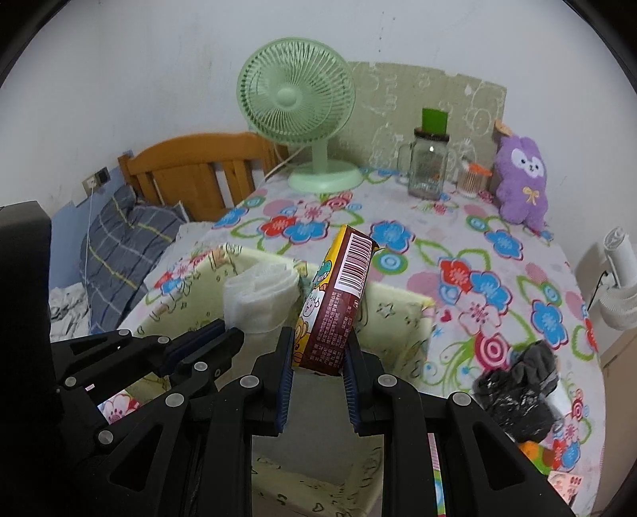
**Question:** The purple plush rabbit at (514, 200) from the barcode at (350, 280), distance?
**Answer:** roughly 0.480 metres

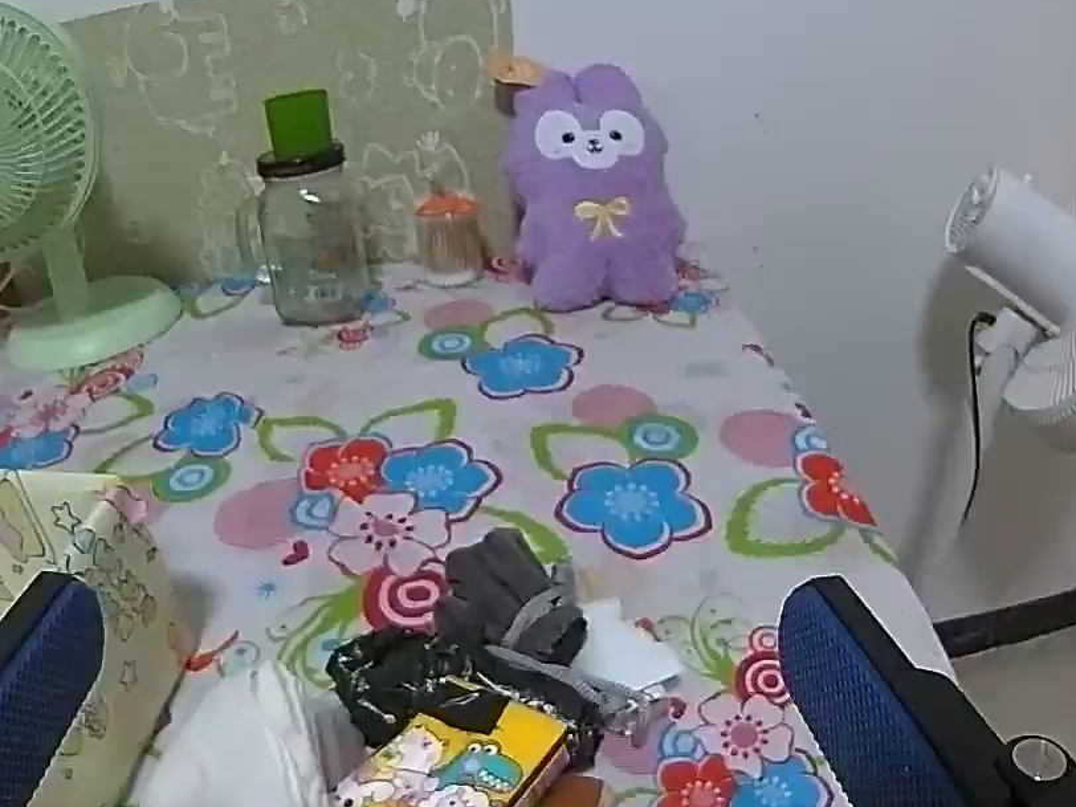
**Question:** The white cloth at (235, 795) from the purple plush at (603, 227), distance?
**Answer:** roughly 0.499 metres

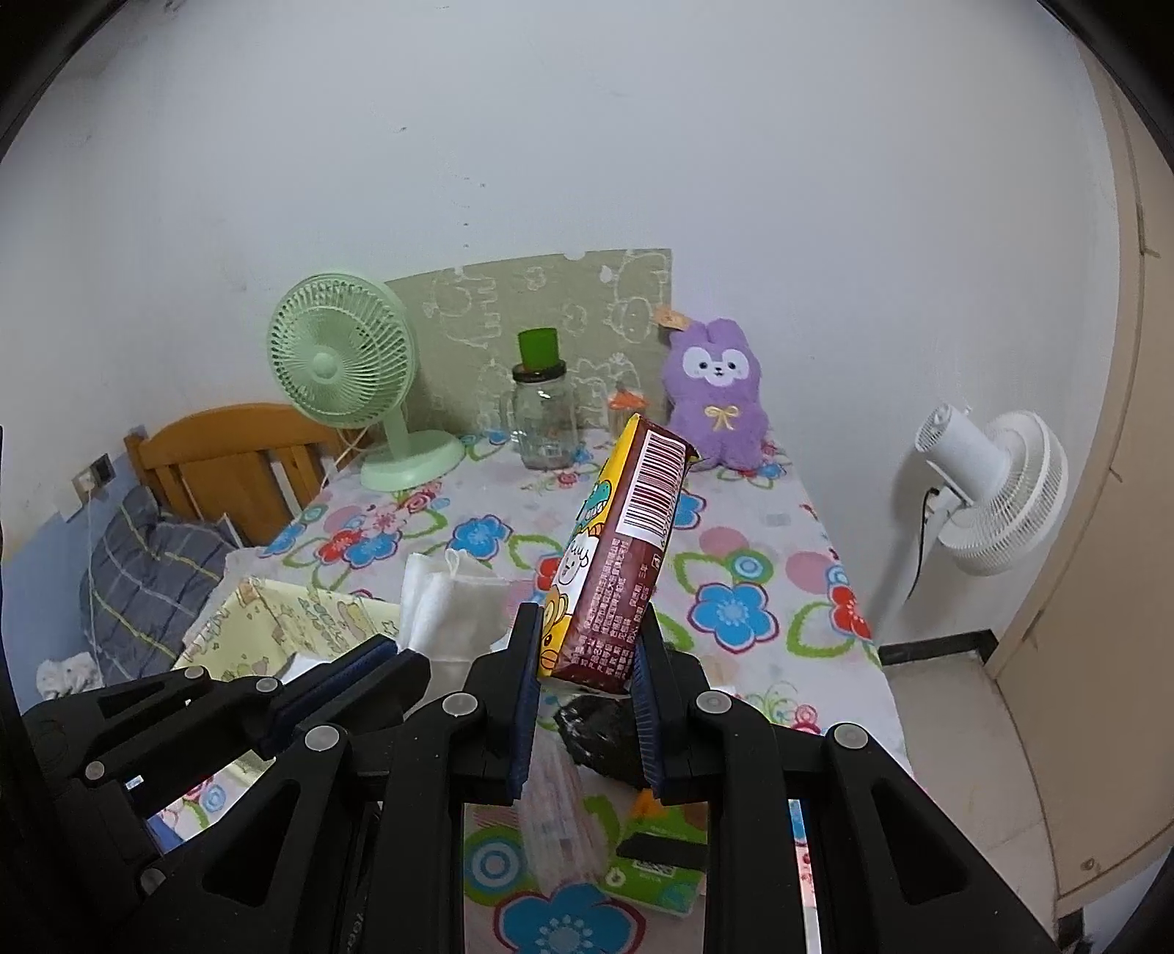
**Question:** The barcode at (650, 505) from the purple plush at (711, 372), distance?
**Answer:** roughly 0.503 metres

